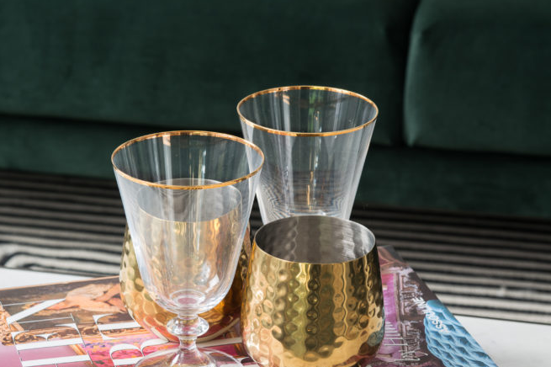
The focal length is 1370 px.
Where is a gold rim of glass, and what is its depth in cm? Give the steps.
Pixel: (188, 133)
Endpoints: (111, 158), (264, 158)
Apparent size = 264 − 111 = 153 px
Actual size ≈ 9.1 cm
Distance = focal length × actual size / apparent size = 1370 × 9.1 / 153 = 81.5 cm
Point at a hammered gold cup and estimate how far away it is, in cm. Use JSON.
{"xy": [312, 300], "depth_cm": 78.1}
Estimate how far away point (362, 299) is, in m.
0.790
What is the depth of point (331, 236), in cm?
83.6
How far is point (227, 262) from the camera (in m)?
0.792
